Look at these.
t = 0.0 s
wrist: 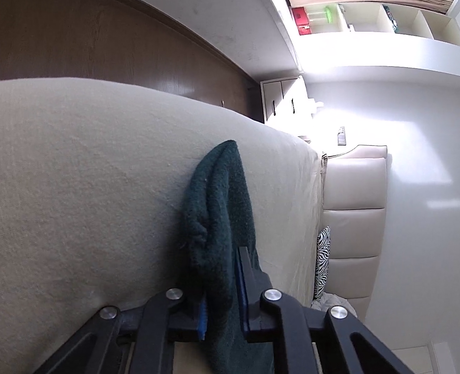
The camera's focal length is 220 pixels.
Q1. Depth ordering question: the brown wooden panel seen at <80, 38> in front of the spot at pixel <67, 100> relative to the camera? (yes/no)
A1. no

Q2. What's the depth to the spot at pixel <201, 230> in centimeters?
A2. It's about 9.2 cm away.

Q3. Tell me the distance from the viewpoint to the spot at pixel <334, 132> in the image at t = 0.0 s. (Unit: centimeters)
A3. Approximately 170.0 cm.

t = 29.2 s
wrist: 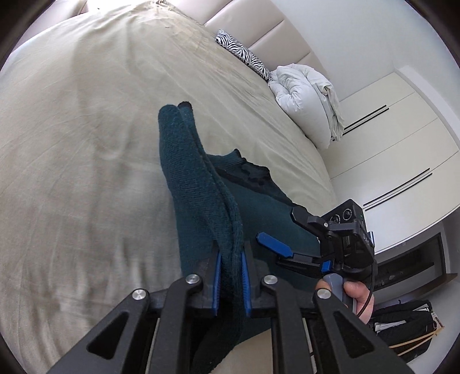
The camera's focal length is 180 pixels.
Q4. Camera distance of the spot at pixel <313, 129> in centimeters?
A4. 110.8 cm, roughly.

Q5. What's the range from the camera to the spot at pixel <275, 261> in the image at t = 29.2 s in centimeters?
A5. The camera is 24.2 cm from the spot at pixel <275, 261> in the image at t = 29.2 s.

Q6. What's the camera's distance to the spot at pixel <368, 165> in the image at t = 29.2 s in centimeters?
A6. Close to 150.8 cm.

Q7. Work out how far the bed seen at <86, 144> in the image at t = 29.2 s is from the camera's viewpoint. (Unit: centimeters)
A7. About 13.4 cm from the camera.

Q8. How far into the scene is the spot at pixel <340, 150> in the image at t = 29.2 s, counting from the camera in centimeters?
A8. Roughly 180.3 cm.

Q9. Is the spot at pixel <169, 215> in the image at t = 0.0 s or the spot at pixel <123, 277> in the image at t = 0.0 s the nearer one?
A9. Closer: the spot at pixel <123, 277> in the image at t = 0.0 s

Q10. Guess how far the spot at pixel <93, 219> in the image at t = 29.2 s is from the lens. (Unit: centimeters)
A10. Roughly 12.1 cm.

